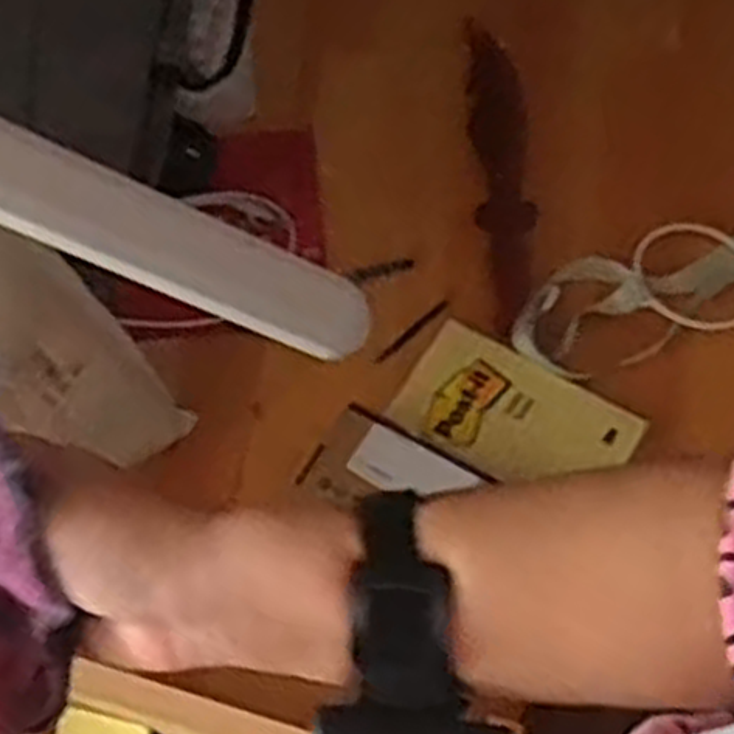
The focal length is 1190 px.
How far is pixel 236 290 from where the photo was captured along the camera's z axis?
572 millimetres

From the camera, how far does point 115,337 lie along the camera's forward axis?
72.5 cm

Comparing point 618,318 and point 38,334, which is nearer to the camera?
point 38,334

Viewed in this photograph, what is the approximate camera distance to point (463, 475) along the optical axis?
748 mm

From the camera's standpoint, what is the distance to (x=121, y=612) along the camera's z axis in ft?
1.388

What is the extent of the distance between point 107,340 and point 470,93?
362 millimetres

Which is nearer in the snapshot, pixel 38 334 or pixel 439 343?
pixel 38 334

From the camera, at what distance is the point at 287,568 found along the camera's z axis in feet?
1.355

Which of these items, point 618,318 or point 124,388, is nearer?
point 124,388

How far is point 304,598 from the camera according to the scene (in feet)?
1.346

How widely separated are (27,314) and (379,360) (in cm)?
26.2

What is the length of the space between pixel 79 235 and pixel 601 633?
29.0 cm

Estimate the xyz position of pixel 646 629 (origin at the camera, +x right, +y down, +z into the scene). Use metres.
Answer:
(0.095, 0.090, 0.402)

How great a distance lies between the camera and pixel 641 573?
15.68 inches

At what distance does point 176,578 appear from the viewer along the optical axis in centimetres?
41.6

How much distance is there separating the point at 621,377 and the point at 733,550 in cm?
43.9

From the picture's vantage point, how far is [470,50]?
914mm

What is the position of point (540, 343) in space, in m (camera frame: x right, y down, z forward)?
(0.119, -0.015, 0.814)

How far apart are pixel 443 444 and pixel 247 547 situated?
14.64 inches

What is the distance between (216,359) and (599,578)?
0.452 m

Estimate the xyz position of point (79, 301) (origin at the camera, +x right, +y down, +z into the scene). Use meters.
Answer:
(-0.166, -0.037, 0.694)
